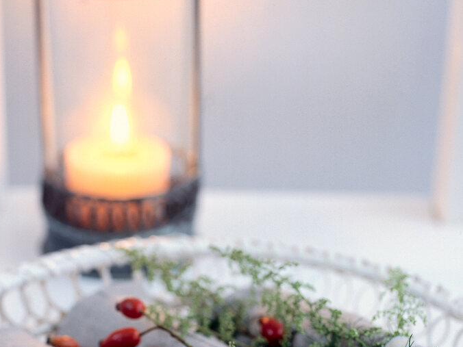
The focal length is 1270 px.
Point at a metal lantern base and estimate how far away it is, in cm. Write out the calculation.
Position in the image: (115, 215)
Edges: (47, 221), (195, 209)
Span in pixels = √((195 − 47)² + (221 − 209)²) = 148 px
Real span ≈ 10.4 cm
Distance from the camera = focal length × real span / span in pixels = 1270 × 10.4 / 148 = 89.2 cm
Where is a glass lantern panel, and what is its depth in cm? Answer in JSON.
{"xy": [119, 84], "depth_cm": 89.5}
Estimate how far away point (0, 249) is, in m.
0.951
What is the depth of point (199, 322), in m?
0.694
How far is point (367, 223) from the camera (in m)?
0.997
